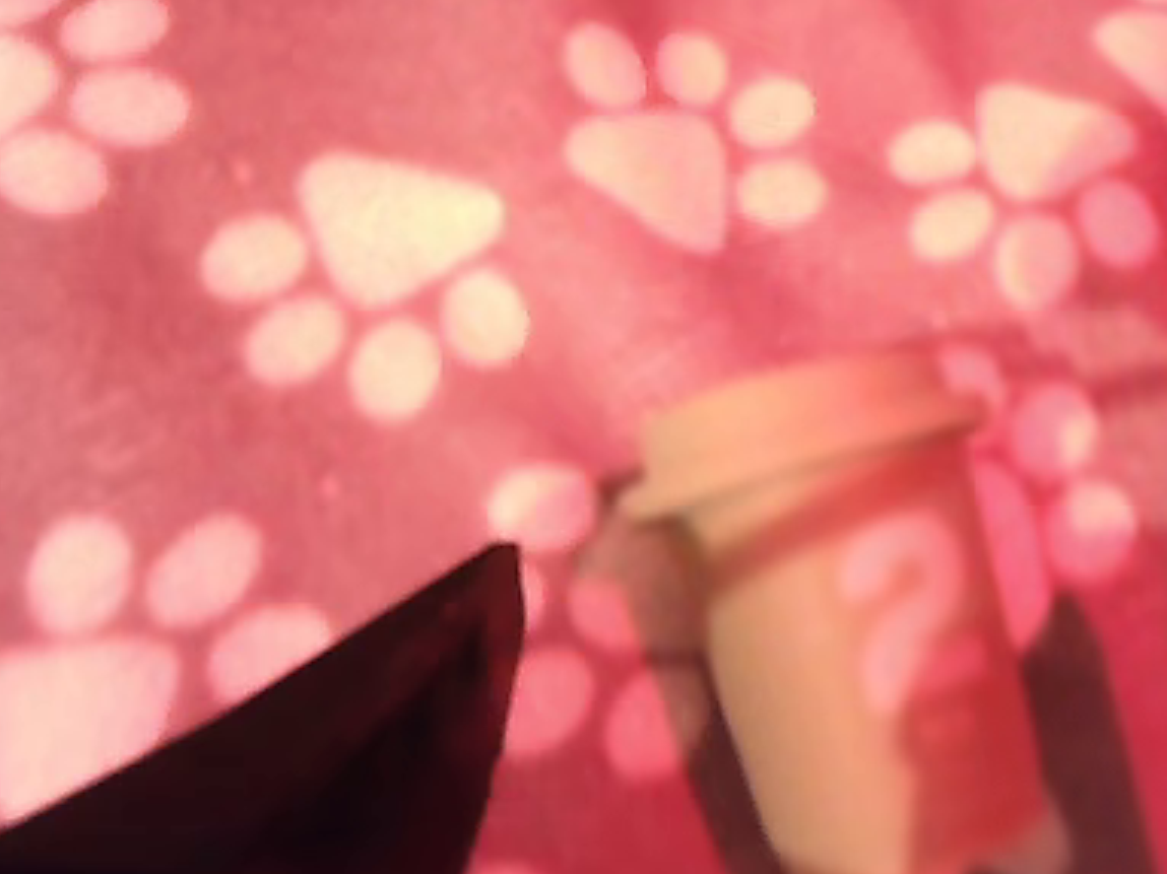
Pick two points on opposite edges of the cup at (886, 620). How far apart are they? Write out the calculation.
Physical size ~ 2.7 cm
Edges: (707, 651), (998, 601)
Size in pixels = sqrt((998 - 707)**2 + (651 - 601)**2) = 295 px
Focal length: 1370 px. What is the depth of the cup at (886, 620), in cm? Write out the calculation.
Distance from the camera = focal length * physical size / size in pixels = 1370 * 2.7 / 295 = 12.5 cm
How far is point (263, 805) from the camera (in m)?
0.08
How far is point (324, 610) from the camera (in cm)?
13.6
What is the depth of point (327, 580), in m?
0.14
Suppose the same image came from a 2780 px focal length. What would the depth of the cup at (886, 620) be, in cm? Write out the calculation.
Distance from the camera = focal length * physical size / size in pixels = 2780 * 2.7 / 295 = 25.4 cm
